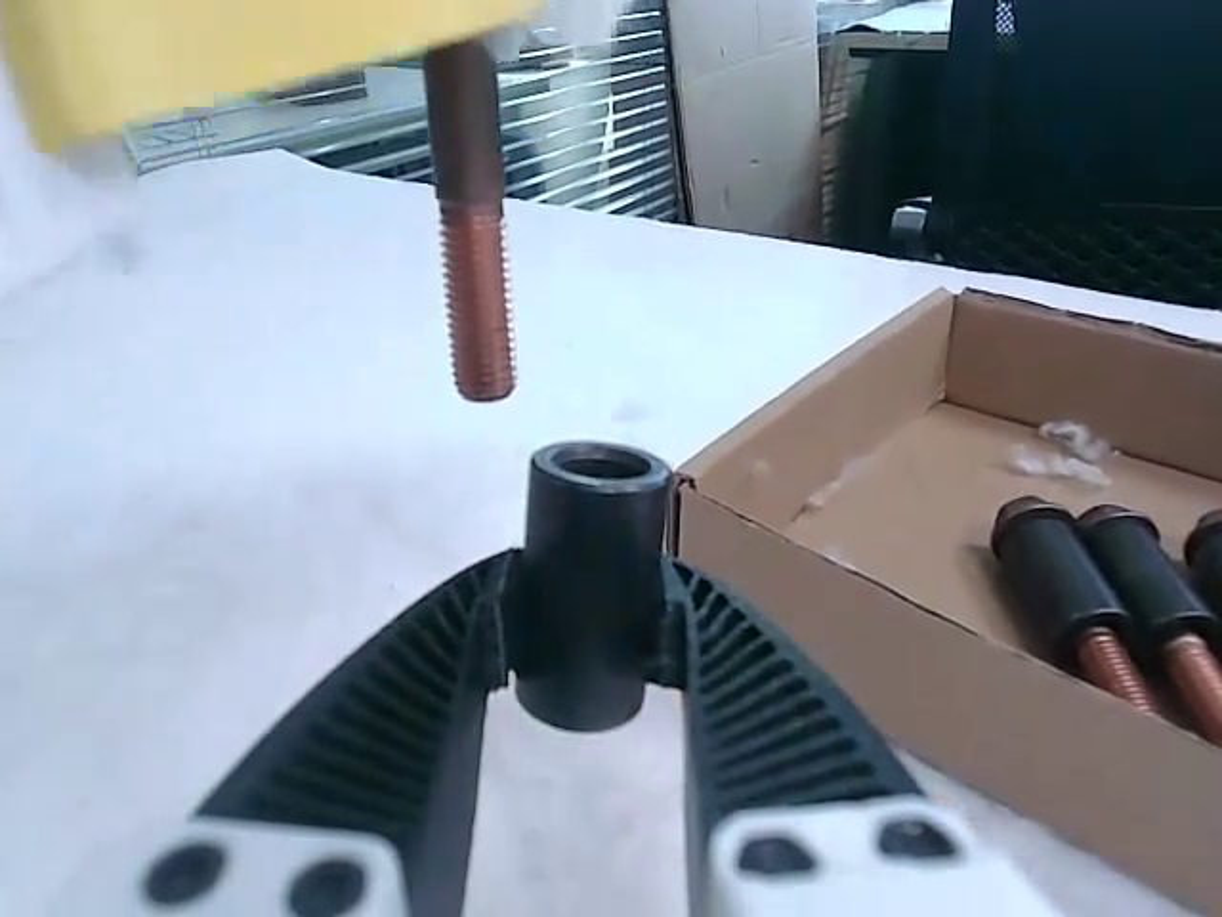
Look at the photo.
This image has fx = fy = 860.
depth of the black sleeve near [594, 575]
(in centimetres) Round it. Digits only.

12

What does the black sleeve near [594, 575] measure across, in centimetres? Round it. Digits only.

2

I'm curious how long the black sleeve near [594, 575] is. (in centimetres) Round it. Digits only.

4

